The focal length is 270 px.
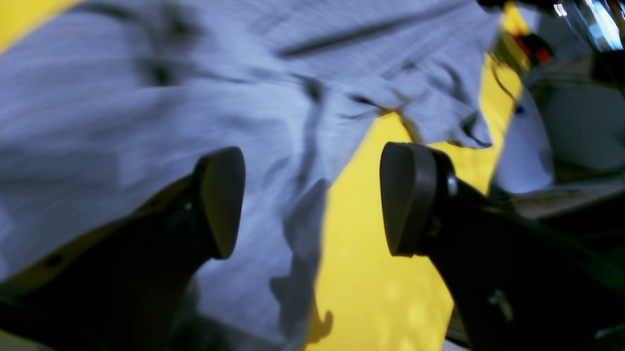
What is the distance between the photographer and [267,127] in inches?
7.56

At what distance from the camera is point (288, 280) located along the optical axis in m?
0.179

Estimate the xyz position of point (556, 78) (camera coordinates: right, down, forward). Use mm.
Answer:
(1084, -432, 1151)

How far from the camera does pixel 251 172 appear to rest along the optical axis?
18.3 cm

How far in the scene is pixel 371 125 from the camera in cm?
25.0

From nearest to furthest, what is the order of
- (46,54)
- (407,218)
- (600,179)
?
1. (407,218)
2. (46,54)
3. (600,179)

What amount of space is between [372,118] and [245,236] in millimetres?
157

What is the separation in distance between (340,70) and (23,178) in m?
0.217

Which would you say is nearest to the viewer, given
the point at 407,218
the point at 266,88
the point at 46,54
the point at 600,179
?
the point at 407,218

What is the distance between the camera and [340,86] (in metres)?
0.233

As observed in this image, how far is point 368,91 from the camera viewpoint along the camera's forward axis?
9.72 inches

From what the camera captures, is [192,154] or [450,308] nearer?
[192,154]

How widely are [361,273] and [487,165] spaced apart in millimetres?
262

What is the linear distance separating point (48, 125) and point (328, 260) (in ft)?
0.598

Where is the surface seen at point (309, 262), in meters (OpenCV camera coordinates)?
(-0.002, 0.063, 0.191)

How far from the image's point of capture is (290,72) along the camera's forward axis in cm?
20.8

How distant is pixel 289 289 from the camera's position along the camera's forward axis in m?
0.178

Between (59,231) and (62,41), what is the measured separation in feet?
0.326

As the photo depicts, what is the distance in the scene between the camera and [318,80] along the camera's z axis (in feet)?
0.727

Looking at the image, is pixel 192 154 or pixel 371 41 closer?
pixel 192 154

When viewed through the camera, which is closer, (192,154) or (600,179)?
(192,154)

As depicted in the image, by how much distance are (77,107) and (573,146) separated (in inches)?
61.48

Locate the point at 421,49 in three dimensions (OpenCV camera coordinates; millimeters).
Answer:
(126, -146, 306)
